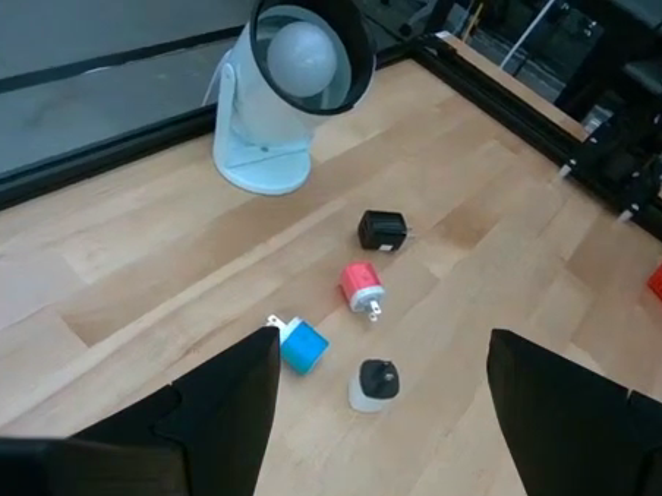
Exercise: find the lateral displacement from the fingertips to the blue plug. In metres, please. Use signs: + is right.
-0.038
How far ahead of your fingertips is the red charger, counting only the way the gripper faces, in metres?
0.292
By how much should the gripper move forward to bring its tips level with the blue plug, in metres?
0.221
